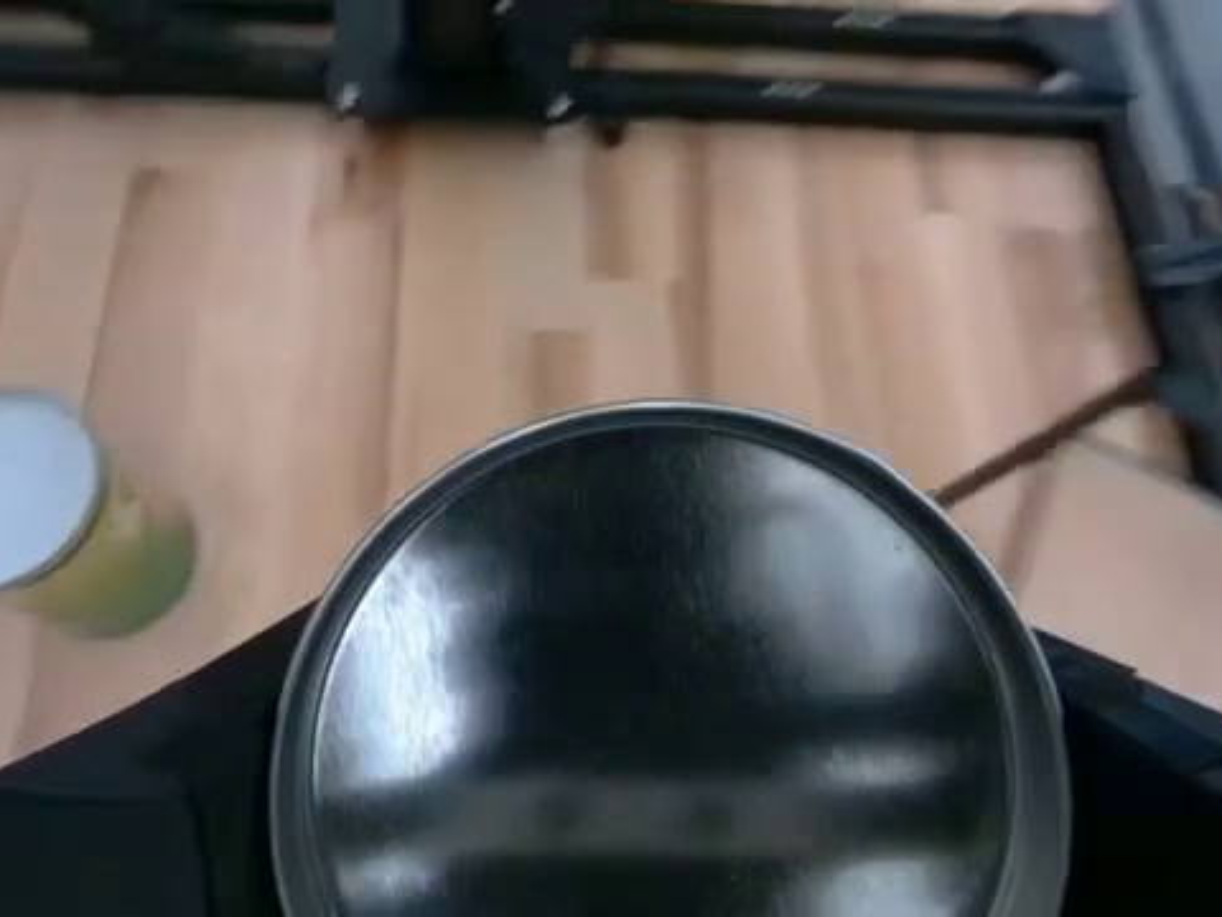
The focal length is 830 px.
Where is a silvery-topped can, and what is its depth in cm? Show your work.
Position in the image: (11, 513)
Edges: (8, 603), (70, 407)
Size in pixels = √((70 − 8)² + (603 − 407)²) = 206 px
Physical size ≈ 6.5 cm
Depth = focal length × physical size ÷ size in pixels = 830 × 6.5 ÷ 206 = 26.2 cm
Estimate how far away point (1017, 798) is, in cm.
7.5
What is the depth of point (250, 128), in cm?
43.1
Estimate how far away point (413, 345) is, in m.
0.394
